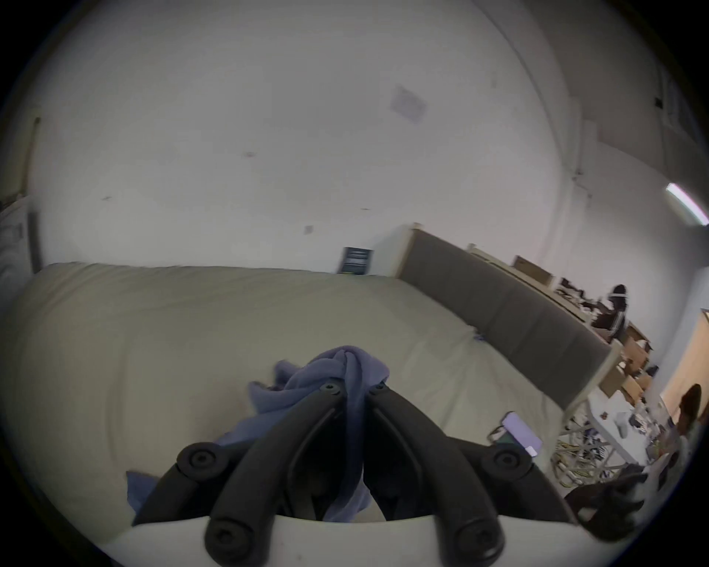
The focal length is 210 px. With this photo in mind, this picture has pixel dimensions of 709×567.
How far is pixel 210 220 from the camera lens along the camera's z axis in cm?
69.5

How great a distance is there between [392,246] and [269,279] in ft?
2.44

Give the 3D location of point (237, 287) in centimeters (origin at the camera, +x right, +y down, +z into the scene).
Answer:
(-41.9, 0.9, 67.4)

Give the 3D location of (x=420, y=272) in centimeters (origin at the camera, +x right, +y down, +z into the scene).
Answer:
(34.5, -6.0, 107.4)

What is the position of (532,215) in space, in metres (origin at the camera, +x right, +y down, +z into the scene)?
(2.489, -0.969, 2.144)

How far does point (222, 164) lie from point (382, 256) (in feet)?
3.14

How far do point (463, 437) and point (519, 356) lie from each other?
0.44 m

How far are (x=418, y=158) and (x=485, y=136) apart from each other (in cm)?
78.0

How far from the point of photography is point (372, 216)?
3.494 feet

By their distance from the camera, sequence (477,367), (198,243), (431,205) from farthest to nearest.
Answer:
(431,205), (198,243), (477,367)

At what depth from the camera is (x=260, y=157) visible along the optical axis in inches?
26.84

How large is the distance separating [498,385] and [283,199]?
1.08m

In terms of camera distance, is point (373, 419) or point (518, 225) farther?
point (518, 225)

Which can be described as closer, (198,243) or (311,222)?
(198,243)

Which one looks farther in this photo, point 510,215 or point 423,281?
point 510,215

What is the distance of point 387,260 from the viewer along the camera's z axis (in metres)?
1.26

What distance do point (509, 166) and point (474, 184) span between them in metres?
0.64

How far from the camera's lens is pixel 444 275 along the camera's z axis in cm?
94.3

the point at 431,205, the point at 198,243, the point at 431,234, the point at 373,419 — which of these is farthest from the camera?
the point at 431,205

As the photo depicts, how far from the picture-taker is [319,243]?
3.270ft

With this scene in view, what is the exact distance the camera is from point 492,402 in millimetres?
465

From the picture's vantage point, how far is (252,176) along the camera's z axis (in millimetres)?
703

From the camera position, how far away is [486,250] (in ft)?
5.97
